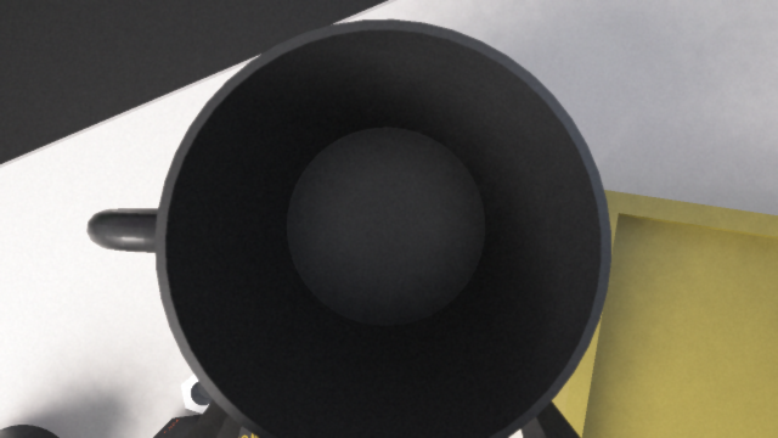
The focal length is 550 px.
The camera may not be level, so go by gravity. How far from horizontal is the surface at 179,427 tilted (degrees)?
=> 90 deg
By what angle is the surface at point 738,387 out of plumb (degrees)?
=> 90 deg
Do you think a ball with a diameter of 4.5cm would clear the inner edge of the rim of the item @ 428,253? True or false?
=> true
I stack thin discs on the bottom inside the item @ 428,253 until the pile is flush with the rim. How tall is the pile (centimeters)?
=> 10.2cm
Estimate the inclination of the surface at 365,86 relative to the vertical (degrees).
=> 4 deg
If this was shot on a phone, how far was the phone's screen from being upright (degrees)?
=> 88 deg
